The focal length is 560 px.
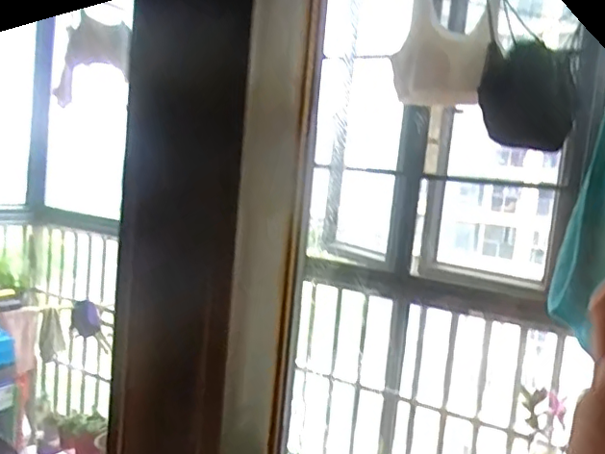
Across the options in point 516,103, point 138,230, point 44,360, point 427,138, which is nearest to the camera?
point 138,230

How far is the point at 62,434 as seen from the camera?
2.538m

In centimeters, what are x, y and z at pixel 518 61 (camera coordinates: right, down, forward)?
(47.5, -36.4, 123.4)

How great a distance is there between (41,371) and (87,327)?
0.413m

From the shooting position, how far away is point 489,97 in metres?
1.263

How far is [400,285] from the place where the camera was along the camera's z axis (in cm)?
200.6

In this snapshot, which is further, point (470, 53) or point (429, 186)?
point (429, 186)

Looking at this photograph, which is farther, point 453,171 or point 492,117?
point 453,171

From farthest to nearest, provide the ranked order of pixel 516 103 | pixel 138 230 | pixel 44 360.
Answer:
pixel 44 360, pixel 516 103, pixel 138 230

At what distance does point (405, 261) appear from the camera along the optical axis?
1.990 metres

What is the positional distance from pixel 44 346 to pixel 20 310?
1.125ft

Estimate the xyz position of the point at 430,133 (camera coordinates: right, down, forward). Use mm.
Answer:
(422, -309, 1856)

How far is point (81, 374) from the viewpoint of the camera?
2627 mm

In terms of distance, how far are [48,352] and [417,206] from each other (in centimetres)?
178.8

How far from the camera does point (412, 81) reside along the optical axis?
1352 mm

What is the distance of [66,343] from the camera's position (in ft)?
8.209

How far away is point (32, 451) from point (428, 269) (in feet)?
5.887

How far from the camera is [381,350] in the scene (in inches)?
78.40

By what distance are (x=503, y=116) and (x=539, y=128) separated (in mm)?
87

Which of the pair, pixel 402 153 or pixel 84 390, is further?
pixel 84 390

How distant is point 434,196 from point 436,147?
18.7 cm

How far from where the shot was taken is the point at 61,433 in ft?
8.331

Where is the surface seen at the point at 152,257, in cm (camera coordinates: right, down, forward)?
(-8.8, 1.8, 32.8)
